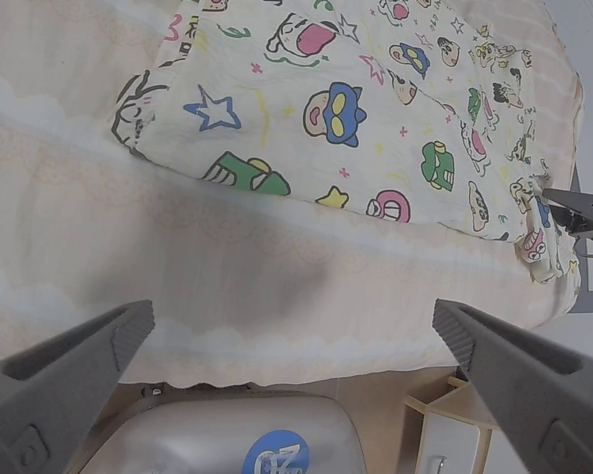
Work out how far the surface at column 383, row 407 is from the camera's viewpoint. (Unit: inches) Roughly is fine.
Answer:
33 inches
If I drew a straight line from the surface at column 383, row 407 to the surface at column 354, row 71, how long would it be (inches)? Roughly is fine.
Answer:
36 inches
Which lies at the greater depth: the surface at column 376, row 99 or the surface at column 520, row 192?
Answer:
The surface at column 520, row 192
Say the depth of the surface at column 354, row 71. (Unit: inches) Roughly is fine.
Answer:
7 inches
depth of the surface at column 462, row 194
(Unit: inches) Roughly is fine.
Answer:
10 inches
What distance is the surface at column 300, row 46 from the camera at (inches)? Roughly is fine.
Answer:
6 inches
